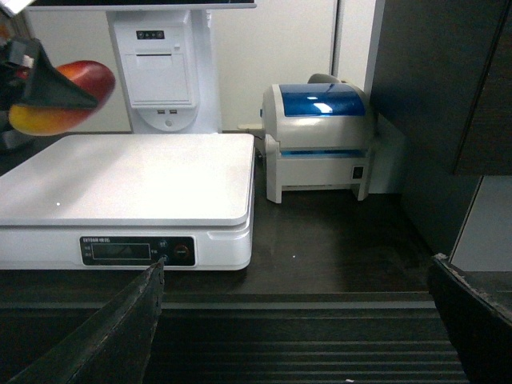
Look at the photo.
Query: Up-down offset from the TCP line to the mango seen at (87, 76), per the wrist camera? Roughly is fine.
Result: 12 mm up
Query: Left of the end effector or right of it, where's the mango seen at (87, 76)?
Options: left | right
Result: left
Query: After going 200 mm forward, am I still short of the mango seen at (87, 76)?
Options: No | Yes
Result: Yes
